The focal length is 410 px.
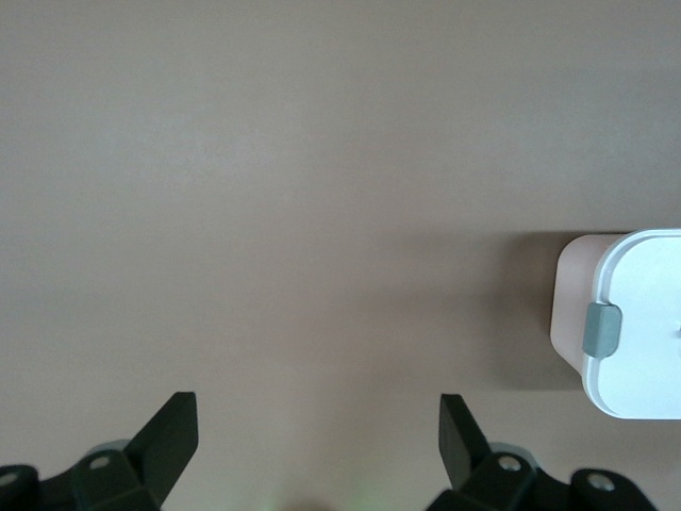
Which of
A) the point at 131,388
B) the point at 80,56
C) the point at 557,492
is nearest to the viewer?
the point at 557,492

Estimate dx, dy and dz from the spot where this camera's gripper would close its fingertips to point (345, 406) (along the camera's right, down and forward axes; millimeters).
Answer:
(13, 170, 490)

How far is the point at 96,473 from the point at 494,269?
1.964 ft

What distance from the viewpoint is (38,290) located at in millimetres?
607

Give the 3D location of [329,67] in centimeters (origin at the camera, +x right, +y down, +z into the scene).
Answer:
(-2.0, -26.6, 56.7)

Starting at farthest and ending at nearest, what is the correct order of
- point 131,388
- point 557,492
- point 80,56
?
point 131,388 → point 80,56 → point 557,492

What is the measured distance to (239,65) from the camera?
22.15 inches

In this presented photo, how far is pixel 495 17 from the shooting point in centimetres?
56.2

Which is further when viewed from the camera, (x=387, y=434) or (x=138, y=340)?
(x=387, y=434)

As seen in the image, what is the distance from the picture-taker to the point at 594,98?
1.920 feet

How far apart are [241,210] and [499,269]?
39.5cm

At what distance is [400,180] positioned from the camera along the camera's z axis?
1.957 ft

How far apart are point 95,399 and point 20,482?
2.126 feet

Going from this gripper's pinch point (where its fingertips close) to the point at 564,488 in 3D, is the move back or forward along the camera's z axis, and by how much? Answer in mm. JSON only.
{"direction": "back", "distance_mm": 64}

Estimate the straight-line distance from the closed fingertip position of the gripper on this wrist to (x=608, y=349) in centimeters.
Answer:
45.3

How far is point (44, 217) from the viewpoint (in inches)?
23.18

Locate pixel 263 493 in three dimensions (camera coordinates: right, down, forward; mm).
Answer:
(-133, 386, 677)

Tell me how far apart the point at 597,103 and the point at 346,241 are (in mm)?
411

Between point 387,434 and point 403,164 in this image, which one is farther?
point 387,434

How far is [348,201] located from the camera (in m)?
0.599

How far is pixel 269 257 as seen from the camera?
2.000 ft

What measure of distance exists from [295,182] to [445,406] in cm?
49.4

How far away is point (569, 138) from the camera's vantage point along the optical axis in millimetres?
594

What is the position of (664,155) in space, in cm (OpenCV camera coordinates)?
(47.2, -15.3, 60.2)

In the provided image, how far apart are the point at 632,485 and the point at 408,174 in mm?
531

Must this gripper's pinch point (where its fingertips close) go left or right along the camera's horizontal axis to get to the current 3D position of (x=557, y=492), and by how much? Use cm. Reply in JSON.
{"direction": "right", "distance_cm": 6.2}
